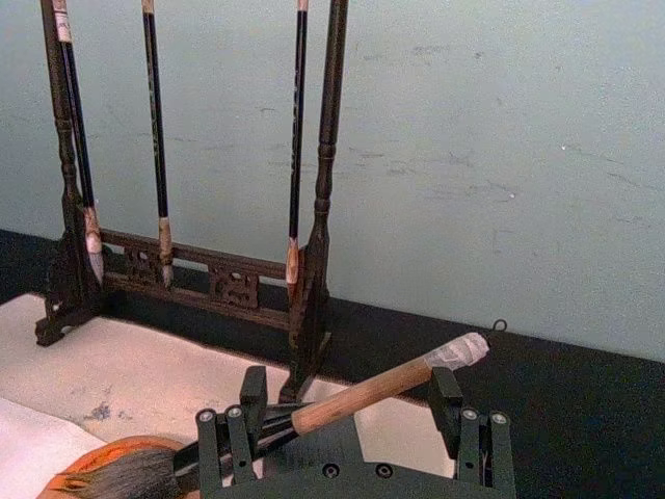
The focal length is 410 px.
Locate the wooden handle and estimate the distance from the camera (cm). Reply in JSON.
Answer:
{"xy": [364, 389], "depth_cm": 23.2}

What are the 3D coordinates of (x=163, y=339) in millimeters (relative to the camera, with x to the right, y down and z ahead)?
(-167, 90, 409)

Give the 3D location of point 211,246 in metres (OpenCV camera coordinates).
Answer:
(-0.162, -0.004, 0.559)

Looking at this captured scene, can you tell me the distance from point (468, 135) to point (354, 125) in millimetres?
118

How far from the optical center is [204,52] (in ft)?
1.530

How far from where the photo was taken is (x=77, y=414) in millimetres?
330

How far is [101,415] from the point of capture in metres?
0.329

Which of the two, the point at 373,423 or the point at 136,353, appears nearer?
the point at 373,423

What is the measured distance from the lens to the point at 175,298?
381 millimetres

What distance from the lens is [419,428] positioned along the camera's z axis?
320mm

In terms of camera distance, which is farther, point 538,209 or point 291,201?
point 538,209

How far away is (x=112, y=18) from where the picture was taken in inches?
19.18

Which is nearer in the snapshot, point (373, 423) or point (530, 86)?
point (373, 423)

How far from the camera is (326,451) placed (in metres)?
0.255

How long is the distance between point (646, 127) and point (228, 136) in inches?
16.92

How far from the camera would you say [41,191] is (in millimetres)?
626

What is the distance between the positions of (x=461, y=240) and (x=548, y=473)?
234 millimetres

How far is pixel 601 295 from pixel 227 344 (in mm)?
391
